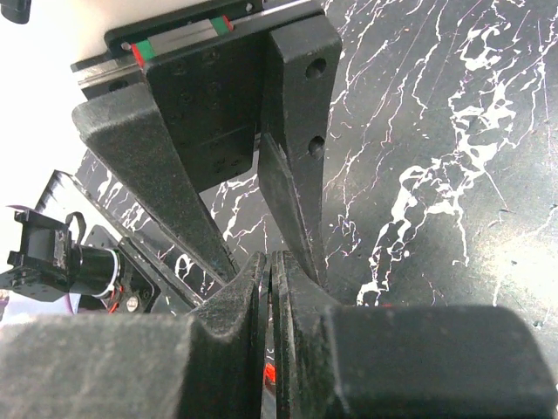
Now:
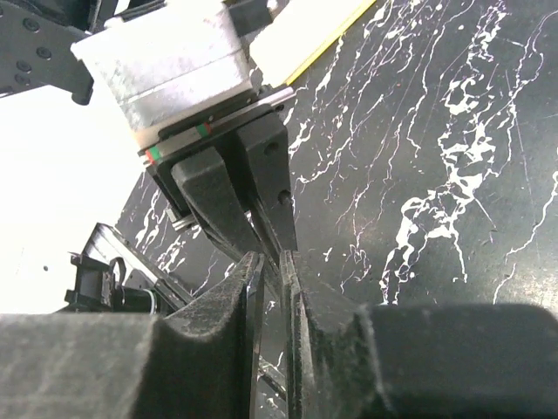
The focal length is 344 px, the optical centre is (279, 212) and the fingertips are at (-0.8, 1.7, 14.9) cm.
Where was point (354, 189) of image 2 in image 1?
[346, 151]
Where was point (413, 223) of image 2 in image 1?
[412, 196]
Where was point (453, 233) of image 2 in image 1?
[457, 210]
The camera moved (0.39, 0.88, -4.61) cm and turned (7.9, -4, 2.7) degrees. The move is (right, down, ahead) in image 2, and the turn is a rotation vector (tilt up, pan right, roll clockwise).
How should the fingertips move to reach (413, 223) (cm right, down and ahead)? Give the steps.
Match in image 1: (412, 196)
Lens distortion: small
With the camera's turn undone = (412, 196) rotated by (-7.9, 4, -2.7) degrees = (441, 237)
Disparity in x = 441 − 413 = 28 px
Pixels from centre = 441 − 279 = 162 px
Depth = (focal length × move right − pixels from centre × move ahead) ÷ disparity = (344 × 0.39 − 162 × (-4.61)) ÷ 28 = (134.16 − (-746.82)) ÷ 28 = 880.98 ÷ 28 = 31.5 cm
Right of the camera = (x − centre x) × depth ÷ focal length = (413 − 279) × 31.5 ÷ 344 = 12.3 cm
Down from the camera = (y − centre y) × depth ÷ focal length = (223 − 212) × 31.5 ÷ 344 = 1.0 cm
From the fingertips = (right, down, depth) − fingertips = (12.3, 1.0, 31.5) − (-0.8, 1.7, 14.9) = (13.1, -0.7, 16.6) cm
Would the fingertips close on that exact spot? no
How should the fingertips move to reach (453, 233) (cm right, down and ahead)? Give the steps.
Match in image 1: (457, 210)
Lens distortion: small
With the camera's turn undone = (457, 210) rotated by (-7.9, 4, -2.7) degrees = (491, 249)
Disparity in x = 491 − 453 = 38 px
Pixels from centre = 491 − 279 = 212 px
Depth = (focal length × move right − pixels from centre × move ahead) ÷ disparity = (344 × 0.39 − 212 × (-4.61)) ÷ 38 = (134.16 − (-977.32)) ÷ 38 = 1111.48 ÷ 38 = 29.2 cm
Right of the camera = (x − centre x) × depth ÷ focal length = (453 − 279) × 29.2 ÷ 344 = 14.8 cm
Down from the camera = (y − centre y) × depth ÷ focal length = (233 − 212) × 29.2 ÷ 344 = 1.8 cm
From the fingertips = (right, down, depth) − fingertips = (14.8, 1.8, 29.2) − (-0.8, 1.7, 14.9) = (15.6, 0.1, 14.3) cm
Would the fingertips close on that exact spot? no
